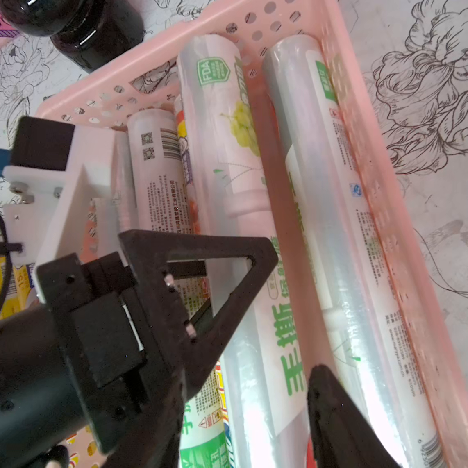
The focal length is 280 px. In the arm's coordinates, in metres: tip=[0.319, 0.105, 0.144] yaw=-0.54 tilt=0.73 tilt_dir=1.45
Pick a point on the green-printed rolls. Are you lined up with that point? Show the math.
Green-printed rolls: at (284, 325)
Going straight down, the gripper lands at: (287, 346)
Gap right in the image ≈ -0.002 m
Gap up in the image ≈ 0.011 m
Image right, in the arm's axes = (cos(yaw), sin(yaw)) = (cos(-0.54), sin(-0.54)) = (0.858, -0.514)
Image up, in the arm's axes = (-sin(yaw), cos(yaw)) = (0.514, 0.858)
Move = gap right * image right + gap up * image up = -0.002 * (0.858, -0.514) + 0.011 * (0.514, 0.858) = (0.004, 0.010) m
Target = tip + move = (0.319, 0.105) + (0.004, 0.010) = (0.323, 0.115) m
Length of the move = sqrt(0.004^2 + 0.010^2) = 0.011 m
Lined up (within 0.02 m)? 0.011 < 0.02, so yes
